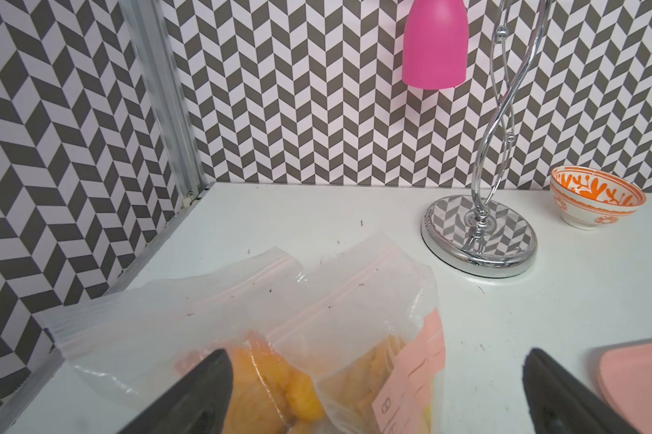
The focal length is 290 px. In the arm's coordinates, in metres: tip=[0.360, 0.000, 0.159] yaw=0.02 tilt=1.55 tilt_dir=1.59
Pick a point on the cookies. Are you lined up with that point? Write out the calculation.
Cookies: at (278, 381)
Going straight down, the gripper lands: below the picture
Error right in the picture: about -0.051 m
Error up in the picture: about 0.057 m
Picture right, in the arm's axes = (cos(yaw), sin(yaw)) = (cos(0.02), sin(0.02)) = (1.000, 0.020)
Picture up, in the arm's axes = (-sin(yaw), cos(yaw)) = (-0.020, 1.000)
Move = error right * picture right + error up * picture up = -0.051 * (1.000, 0.020) + 0.057 * (-0.020, 1.000) = (-0.052, 0.056) m
New position = tip + move = (0.360, 0.000) + (-0.052, 0.056) = (0.308, 0.056) m
Length of the move = sqrt((-0.052)^2 + 0.056^2) = 0.076 m
Lined up (within 0.02 m)? 0.076 >= 0.02, so no
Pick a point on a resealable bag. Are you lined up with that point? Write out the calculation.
Resealable bag: at (237, 309)
Going straight down, the gripper lands: below the picture
Error right in the picture: about -0.115 m
Error up in the picture: about 0.141 m
Picture right, in the arm's axes = (cos(yaw), sin(yaw)) = (cos(0.02), sin(0.02)) = (1.000, 0.020)
Picture up, in the arm's axes = (-sin(yaw), cos(yaw)) = (-0.020, 1.000)
Move = error right * picture right + error up * picture up = -0.115 * (1.000, 0.020) + 0.141 * (-0.020, 1.000) = (-0.118, 0.139) m
New position = tip + move = (0.360, 0.000) + (-0.118, 0.139) = (0.242, 0.139) m
Length of the move = sqrt((-0.118)^2 + 0.139^2) = 0.182 m
Lined up (within 0.02 m)? 0.182 >= 0.02, so no
